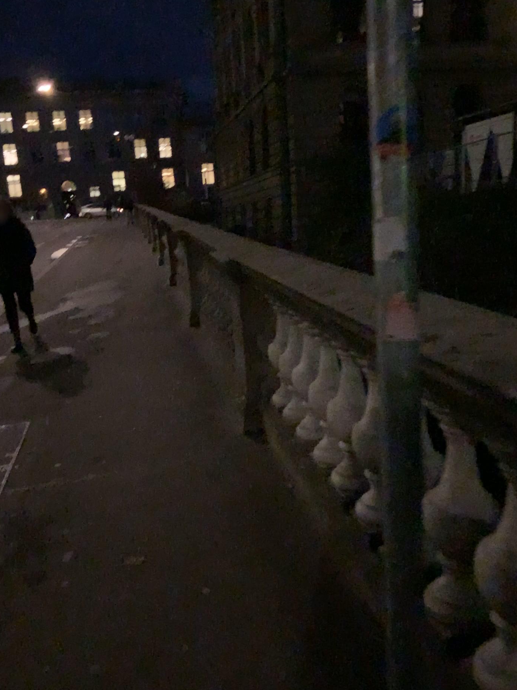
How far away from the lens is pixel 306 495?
2657 mm

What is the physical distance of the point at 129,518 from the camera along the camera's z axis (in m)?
2.73

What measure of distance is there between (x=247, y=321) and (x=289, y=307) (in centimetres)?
89

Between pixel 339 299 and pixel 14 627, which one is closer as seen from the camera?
pixel 339 299

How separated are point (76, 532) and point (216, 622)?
92 centimetres

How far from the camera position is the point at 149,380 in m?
4.76

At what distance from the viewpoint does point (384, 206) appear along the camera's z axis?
97 centimetres

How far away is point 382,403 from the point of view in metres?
1.08

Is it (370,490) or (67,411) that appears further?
(67,411)

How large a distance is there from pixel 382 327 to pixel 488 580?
0.66 metres

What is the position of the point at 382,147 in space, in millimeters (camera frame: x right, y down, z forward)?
(193, -308, 931)

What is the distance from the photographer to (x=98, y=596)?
2214mm

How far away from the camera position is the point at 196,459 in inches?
130

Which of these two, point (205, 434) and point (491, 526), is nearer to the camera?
point (491, 526)

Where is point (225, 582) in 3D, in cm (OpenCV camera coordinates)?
(-13, 89, 223)

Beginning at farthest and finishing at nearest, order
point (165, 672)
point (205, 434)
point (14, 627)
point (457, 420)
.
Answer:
point (205, 434), point (14, 627), point (165, 672), point (457, 420)

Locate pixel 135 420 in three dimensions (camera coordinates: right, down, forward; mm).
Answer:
(-819, 498, 3948)

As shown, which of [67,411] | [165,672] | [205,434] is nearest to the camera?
[165,672]

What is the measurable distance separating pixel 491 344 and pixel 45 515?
7.71 feet

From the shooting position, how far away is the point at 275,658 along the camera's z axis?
184 cm

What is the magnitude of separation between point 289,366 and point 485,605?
1.69 metres

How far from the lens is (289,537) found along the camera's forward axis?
2.48 m

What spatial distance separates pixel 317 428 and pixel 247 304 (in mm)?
1112
